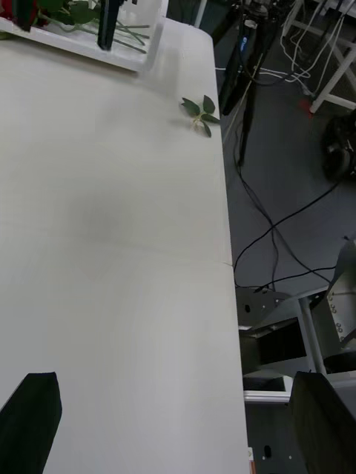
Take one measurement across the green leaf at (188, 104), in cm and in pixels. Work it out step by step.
Physical size ≈ 5.3 cm
Endpoints: (182, 98), (198, 114)
Apparent size = √((198 − 182)² + (114 − 98)²) = 23 px
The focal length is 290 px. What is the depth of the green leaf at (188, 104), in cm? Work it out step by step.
Depth = focal length × physical size ÷ apparent size = 290 × 5.3 ÷ 23 = 66.8 cm
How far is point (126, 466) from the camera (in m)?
0.281
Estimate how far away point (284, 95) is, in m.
2.547
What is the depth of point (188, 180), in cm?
53.3
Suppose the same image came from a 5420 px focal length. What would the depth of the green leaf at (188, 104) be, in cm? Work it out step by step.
Depth = focal length × physical size ÷ apparent size = 5420 × 5.3 ÷ 23 = 1249.0 cm
